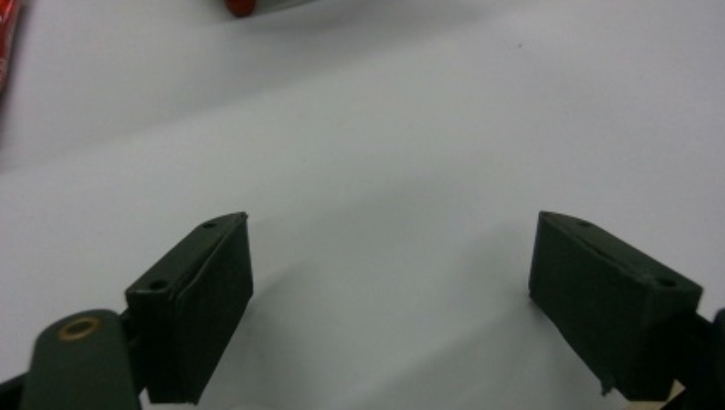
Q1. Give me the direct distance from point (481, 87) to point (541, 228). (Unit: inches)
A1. 3.8 inches

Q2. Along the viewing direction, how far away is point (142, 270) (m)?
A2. 0.111 meters

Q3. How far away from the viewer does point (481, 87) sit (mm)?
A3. 162 millimeters

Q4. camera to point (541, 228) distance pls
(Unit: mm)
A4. 85 millimeters

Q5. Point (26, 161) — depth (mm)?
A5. 138 millimeters

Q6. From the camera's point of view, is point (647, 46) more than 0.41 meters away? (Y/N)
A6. N

